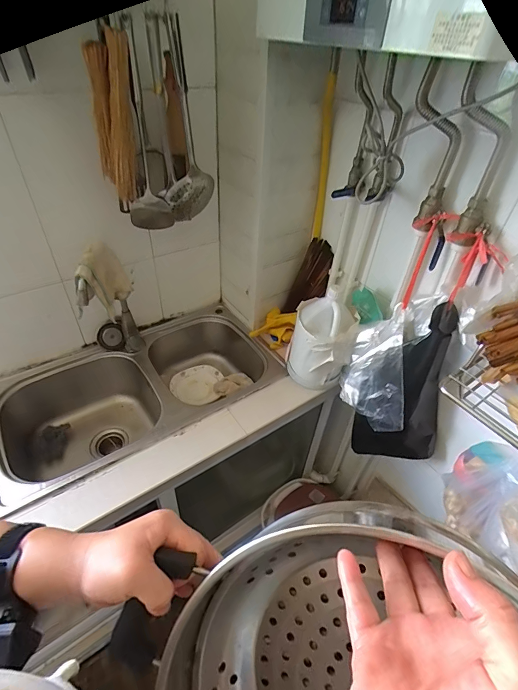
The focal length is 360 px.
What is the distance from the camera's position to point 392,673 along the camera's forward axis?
175 millimetres

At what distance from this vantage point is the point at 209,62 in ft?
2.652

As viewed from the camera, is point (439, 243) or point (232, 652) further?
point (439, 243)

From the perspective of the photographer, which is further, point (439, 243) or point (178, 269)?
point (178, 269)

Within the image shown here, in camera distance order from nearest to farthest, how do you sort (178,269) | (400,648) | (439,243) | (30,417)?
(400,648)
(439,243)
(30,417)
(178,269)

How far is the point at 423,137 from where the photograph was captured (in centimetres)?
74.2

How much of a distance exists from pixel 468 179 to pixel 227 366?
94.4cm

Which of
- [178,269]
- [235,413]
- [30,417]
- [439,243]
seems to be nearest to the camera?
[439,243]

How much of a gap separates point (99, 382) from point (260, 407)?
54.9 centimetres

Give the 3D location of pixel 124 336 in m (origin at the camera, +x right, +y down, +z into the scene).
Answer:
(-0.403, -0.026, 1.071)

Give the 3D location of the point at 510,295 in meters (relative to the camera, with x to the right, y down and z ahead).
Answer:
(0.307, -0.061, 0.437)

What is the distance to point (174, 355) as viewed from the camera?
127.6 cm

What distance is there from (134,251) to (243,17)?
64.7 centimetres

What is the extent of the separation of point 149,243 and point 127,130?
1.130 feet

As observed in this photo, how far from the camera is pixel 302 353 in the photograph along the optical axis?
94.5 cm

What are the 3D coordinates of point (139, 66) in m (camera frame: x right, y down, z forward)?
(-0.220, -0.513, 0.661)

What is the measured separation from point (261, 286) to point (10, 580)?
3.200ft

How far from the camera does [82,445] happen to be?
1.095 meters

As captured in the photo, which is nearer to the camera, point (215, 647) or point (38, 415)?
point (215, 647)

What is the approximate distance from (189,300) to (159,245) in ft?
1.271

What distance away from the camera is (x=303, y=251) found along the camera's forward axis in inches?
45.57

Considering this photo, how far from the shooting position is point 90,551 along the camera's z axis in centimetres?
29.8

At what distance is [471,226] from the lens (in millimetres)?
684
